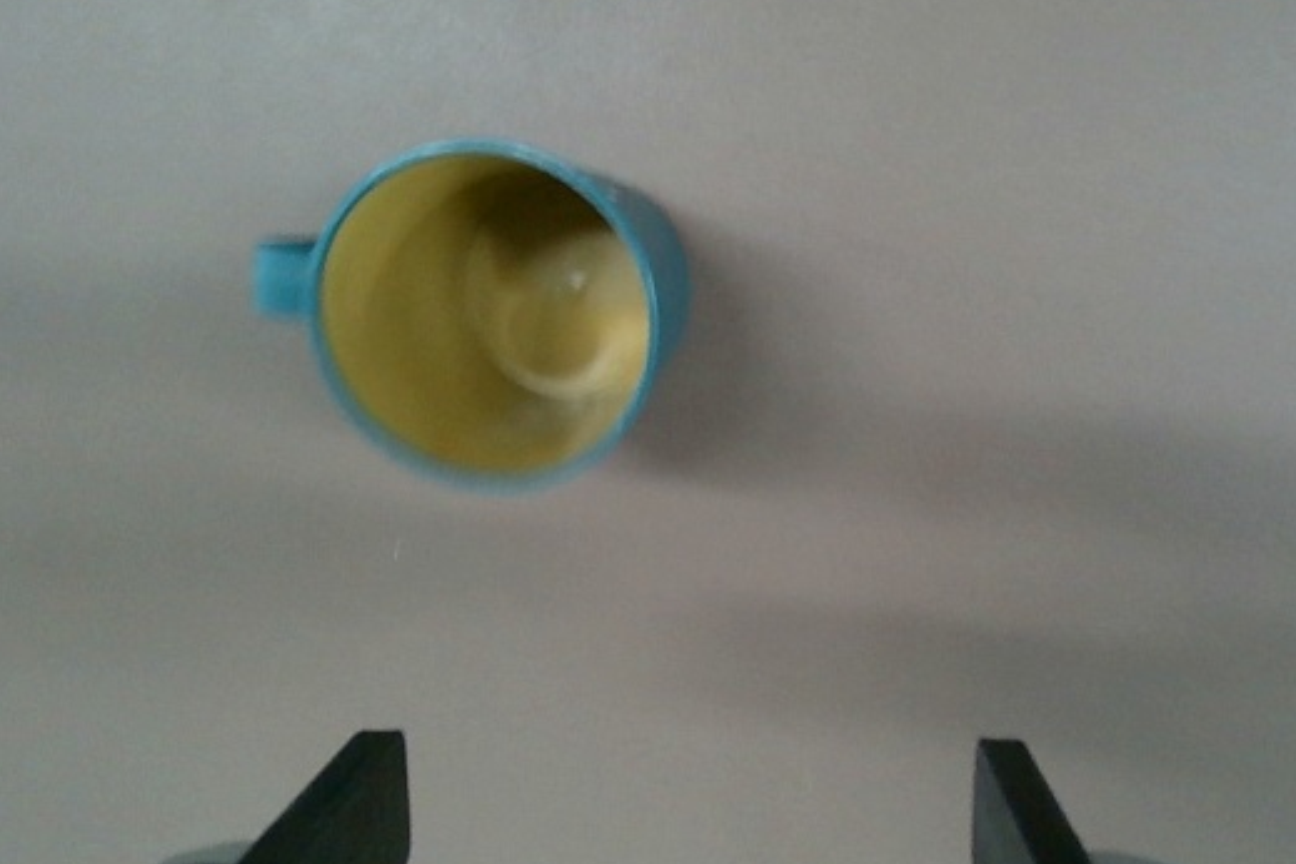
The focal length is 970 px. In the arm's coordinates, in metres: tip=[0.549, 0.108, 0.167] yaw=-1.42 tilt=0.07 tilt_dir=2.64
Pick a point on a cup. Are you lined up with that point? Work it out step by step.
Cup: at (493, 295)
Spot straight below the gripper: (747, 495)
Error right in the picture ≈ -0.084 m
Error up in the picture ≈ 0.068 m
Picture right, in the arm's axes = (cos(yaw), sin(yaw)) = (cos(-1.42), sin(-1.42)) = (0.150, -0.989)
Picture up, in the arm's axes = (-sin(yaw), cos(yaw)) = (0.989, 0.150)
Move = error right · picture right + error up · picture up = -0.084 · (0.150, -0.989) + 0.068 · (0.989, 0.150) = (0.055, 0.093) m
Goal = tip + move = (0.549, 0.108) + (0.055, 0.093) = (0.604, 0.201) m
Length of the move = √(0.055² + 0.093²) = 0.108 m
Lined up (within 0.02 m)? 0.108 ≥ 0.02, so no
